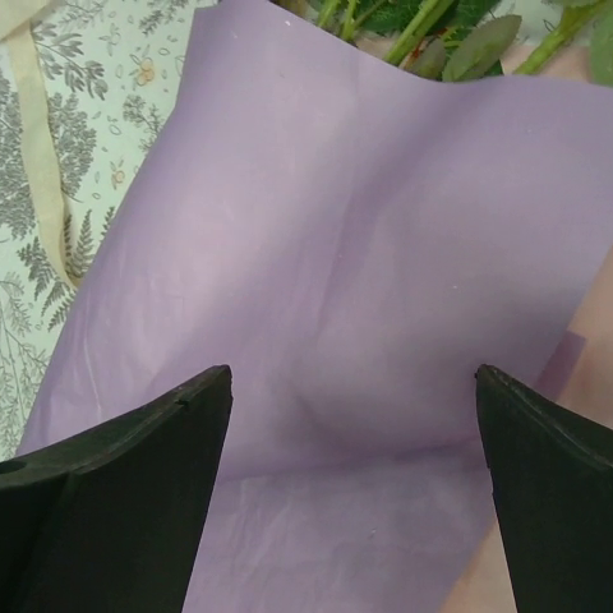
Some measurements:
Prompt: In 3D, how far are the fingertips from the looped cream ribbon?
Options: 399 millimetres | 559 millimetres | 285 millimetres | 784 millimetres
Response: 399 millimetres

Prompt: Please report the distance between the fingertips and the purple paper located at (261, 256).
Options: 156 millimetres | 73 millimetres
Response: 73 millimetres

